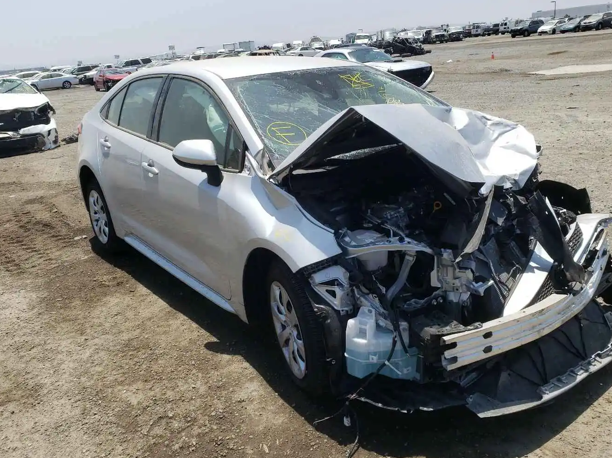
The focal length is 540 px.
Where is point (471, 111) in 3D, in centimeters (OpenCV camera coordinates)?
(115, -82, 374)

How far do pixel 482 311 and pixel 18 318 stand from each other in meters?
3.76

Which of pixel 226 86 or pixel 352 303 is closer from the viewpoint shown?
pixel 352 303

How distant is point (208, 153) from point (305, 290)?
3.52 ft

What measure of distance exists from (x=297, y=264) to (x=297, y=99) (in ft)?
4.74

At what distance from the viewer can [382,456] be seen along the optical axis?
2686 millimetres

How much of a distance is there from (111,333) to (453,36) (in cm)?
6150

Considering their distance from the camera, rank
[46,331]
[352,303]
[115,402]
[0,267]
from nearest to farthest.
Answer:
[352,303], [115,402], [46,331], [0,267]

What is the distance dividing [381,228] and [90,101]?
25.6 m

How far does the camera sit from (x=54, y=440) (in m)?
3.08

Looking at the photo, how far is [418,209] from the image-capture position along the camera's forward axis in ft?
10.3

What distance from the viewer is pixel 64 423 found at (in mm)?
3215

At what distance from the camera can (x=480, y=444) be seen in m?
2.70

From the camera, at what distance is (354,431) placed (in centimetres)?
288

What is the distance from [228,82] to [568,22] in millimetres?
55993

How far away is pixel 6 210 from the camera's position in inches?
310

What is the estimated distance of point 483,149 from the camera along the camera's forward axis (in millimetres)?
3355

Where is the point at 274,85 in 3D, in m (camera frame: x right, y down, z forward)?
(-0.22, -1.02, 3.86)

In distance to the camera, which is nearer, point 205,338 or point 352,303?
point 352,303

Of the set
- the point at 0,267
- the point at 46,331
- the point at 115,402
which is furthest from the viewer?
the point at 0,267

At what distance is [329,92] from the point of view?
3.97m

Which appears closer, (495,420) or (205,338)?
(495,420)

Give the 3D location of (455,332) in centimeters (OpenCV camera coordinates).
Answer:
(70, 49, 253)
